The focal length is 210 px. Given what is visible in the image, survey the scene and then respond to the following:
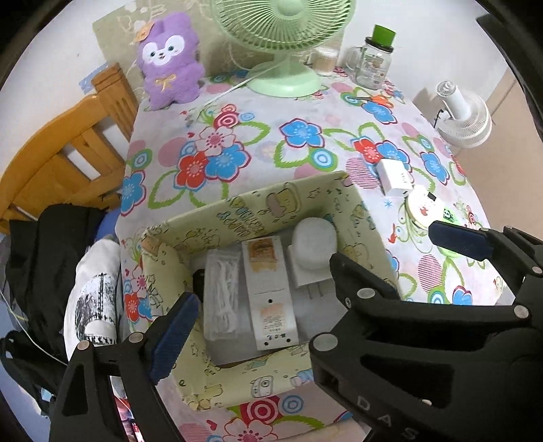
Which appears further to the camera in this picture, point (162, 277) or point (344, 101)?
point (344, 101)

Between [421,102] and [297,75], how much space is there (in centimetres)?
71.1

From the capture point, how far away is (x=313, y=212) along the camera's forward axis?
222 millimetres

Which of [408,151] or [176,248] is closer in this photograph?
[176,248]

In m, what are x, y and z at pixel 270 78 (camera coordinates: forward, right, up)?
(0.353, -0.006, 0.342)

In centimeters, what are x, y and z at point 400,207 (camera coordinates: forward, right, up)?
(28.1, 20.0, 4.6)

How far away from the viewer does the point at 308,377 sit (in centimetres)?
12.2

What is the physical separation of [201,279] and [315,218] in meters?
0.14

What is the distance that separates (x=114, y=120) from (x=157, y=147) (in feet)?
0.76

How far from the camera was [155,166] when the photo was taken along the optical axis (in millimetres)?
296

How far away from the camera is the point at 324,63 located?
1.212ft

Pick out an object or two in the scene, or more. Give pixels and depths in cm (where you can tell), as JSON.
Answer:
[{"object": "orange label", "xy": [263, 253], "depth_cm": 22.3}, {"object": "yellow-green cartoon-print fabric box", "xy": [271, 204], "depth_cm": 18.5}, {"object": "wooden chair", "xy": [61, 163]}]

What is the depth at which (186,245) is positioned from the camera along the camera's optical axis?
0.20 m

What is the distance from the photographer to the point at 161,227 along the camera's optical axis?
0.514 ft

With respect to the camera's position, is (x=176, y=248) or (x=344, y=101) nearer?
(x=176, y=248)

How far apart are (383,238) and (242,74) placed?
0.48m

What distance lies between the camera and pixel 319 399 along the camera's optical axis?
0.636 ft

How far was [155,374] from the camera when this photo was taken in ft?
0.20
